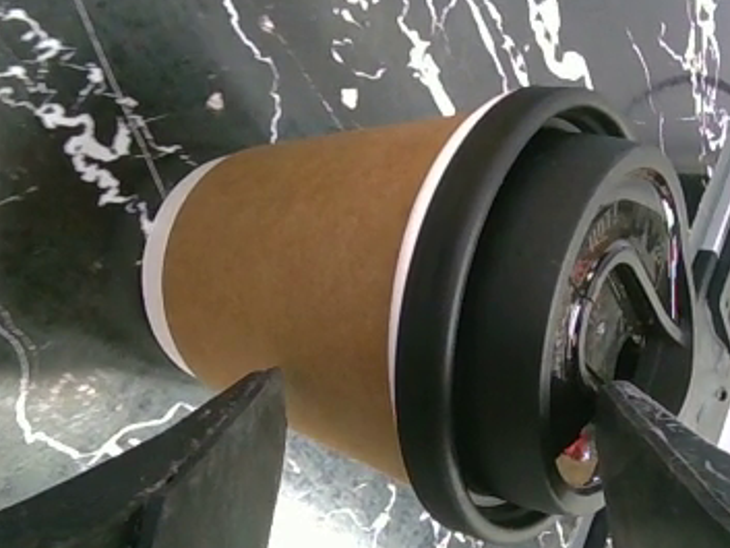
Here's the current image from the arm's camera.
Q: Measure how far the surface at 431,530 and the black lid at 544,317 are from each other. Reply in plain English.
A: ~19.9 cm
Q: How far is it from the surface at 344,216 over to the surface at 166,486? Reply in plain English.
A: About 6.3 cm apart.
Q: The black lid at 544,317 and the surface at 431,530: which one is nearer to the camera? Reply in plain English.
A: The black lid at 544,317 is nearer.
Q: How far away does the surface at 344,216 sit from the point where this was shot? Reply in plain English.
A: That's 14.2 cm.
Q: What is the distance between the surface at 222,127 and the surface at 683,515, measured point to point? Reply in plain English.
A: Around 15.5 cm.
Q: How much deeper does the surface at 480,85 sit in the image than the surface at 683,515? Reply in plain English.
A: Around 20.3 cm deeper.
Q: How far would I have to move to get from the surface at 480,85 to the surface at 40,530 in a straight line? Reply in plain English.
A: approx 24.3 cm
